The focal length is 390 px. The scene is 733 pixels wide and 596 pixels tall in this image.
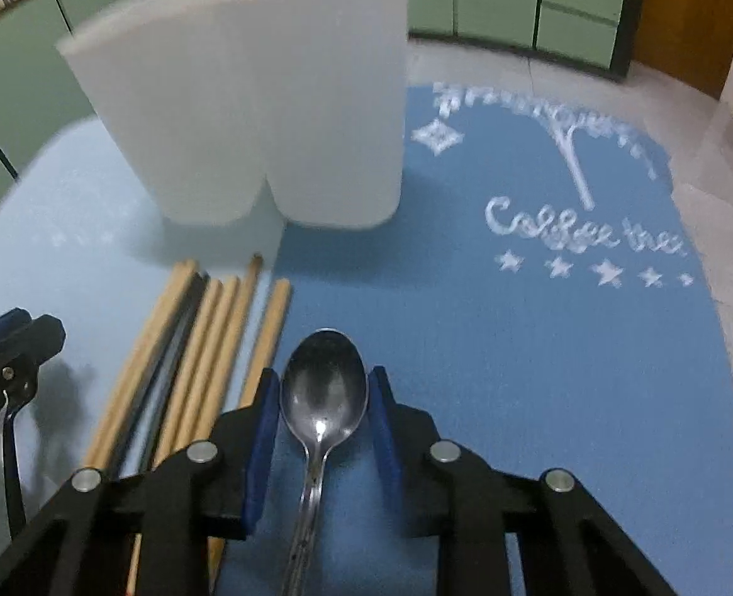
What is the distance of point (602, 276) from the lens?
169 millimetres

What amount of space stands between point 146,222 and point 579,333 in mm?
243

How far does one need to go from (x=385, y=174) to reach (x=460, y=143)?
0.09m

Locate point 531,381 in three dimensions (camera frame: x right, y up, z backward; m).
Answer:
(0.068, -0.034, -0.145)

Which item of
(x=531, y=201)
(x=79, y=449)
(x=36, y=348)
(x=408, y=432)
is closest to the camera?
(x=408, y=432)

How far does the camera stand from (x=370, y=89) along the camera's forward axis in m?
0.12

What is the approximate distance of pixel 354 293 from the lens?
0.17 m

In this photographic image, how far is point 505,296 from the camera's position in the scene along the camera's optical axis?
16.7cm

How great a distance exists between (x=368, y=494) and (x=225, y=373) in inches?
2.95

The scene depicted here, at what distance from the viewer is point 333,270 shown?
17.9cm

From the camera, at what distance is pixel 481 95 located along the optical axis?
25.7cm

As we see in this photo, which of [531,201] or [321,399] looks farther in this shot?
[531,201]

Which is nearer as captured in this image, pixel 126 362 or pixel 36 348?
pixel 36 348

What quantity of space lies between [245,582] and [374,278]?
0.14 metres

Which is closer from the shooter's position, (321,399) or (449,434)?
(321,399)

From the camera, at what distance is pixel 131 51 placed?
4.07 inches

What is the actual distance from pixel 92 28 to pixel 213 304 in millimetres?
153

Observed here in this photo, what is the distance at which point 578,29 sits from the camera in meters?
1.16

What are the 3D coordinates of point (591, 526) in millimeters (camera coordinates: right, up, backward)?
(45, -44, -55)

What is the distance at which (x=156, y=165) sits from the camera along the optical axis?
0.16m

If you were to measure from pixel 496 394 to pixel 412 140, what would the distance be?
162 millimetres

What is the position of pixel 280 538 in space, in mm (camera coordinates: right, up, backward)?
(-28, -87, -117)

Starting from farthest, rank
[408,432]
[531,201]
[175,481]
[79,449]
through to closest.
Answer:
[531,201] > [79,449] > [408,432] > [175,481]
